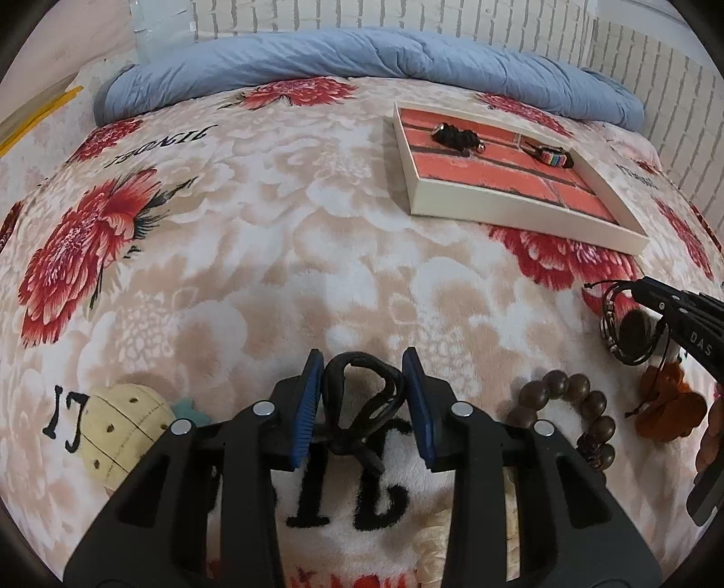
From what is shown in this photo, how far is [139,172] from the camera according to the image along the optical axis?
270 mm

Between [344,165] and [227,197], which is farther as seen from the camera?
[344,165]

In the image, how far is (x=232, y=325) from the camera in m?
0.15

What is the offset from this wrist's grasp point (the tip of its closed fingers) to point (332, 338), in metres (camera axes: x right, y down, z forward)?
(-0.016, -0.007, 0.024)

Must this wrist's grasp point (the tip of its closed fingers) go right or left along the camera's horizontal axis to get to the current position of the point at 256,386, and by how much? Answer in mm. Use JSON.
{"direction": "left", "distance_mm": 56}

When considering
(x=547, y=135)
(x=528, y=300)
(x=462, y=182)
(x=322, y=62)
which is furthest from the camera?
(x=322, y=62)

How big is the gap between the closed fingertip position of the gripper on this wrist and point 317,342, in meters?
0.03

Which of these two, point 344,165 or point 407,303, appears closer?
point 407,303

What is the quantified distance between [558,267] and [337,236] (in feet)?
0.64

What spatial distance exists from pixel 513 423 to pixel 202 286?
209mm

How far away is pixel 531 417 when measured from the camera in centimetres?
11.8

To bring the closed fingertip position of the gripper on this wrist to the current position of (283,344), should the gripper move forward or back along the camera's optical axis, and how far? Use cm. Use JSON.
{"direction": "forward", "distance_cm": 1.9}

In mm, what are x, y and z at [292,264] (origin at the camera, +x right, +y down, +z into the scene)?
(-46, -16, 183)

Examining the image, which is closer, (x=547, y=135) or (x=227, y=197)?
(x=227, y=197)

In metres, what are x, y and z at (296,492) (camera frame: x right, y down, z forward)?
(-0.031, 0.097, 0.103)

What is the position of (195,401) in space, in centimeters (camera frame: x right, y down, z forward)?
(-9.2, 6.3, 12.6)

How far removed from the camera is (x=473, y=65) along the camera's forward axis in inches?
21.63

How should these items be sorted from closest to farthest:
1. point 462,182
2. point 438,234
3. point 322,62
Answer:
1. point 438,234
2. point 462,182
3. point 322,62

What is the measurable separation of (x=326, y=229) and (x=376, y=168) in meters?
0.11

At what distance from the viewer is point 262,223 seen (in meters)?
0.21

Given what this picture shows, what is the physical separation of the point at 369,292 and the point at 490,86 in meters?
0.80

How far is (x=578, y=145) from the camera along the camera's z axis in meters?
0.44

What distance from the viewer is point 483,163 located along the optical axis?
29.6 centimetres

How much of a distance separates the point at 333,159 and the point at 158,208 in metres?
0.19

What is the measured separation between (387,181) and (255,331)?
0.18m

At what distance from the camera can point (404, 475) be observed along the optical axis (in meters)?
0.11

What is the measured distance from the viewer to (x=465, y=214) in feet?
0.72
